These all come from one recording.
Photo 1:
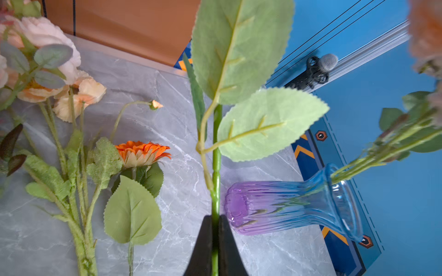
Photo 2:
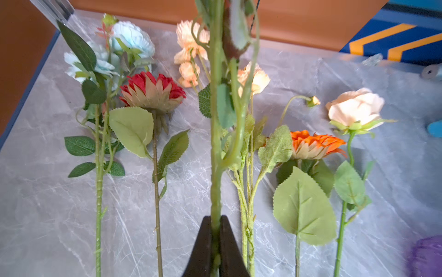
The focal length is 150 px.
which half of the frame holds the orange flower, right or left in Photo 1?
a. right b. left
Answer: b
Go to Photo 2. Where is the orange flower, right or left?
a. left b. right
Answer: b
